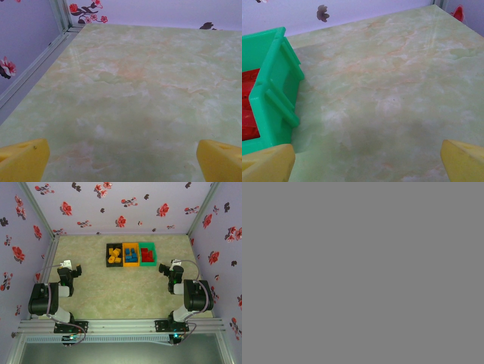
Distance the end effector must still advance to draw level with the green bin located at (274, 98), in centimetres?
Moving straight along its axis, the tool tip reaches the level of the green bin located at (274, 98) after 5.7 centimetres.
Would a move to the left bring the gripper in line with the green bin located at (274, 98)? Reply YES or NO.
YES.
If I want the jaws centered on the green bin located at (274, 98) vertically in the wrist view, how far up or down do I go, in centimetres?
In the wrist view, the vertical jog that puts the tool tip in line with the green bin located at (274, 98) is 0.6 centimetres up.
